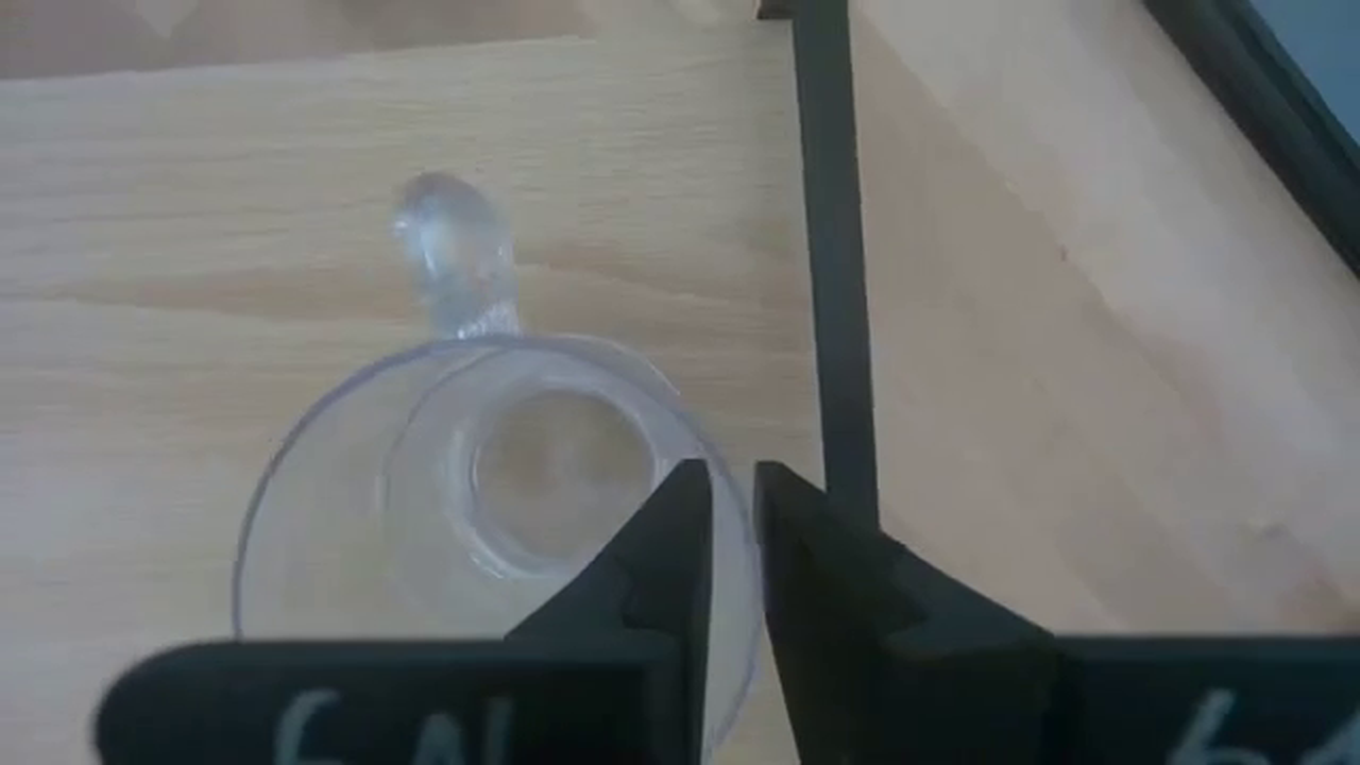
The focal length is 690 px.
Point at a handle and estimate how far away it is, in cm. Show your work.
Pixel: (451, 224)
Opposite edges: (445, 175), (466, 337)
Apparent size = sqrt((466 - 445)^2 + (337 - 175)^2) = 163 px
Actual size ≈ 4.0 cm
Depth = focal length * actual size / apparent size = 690 * 4.0 / 163 = 16.9 cm
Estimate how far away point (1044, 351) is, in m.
0.337
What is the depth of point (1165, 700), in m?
0.035
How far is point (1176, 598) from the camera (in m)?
0.356
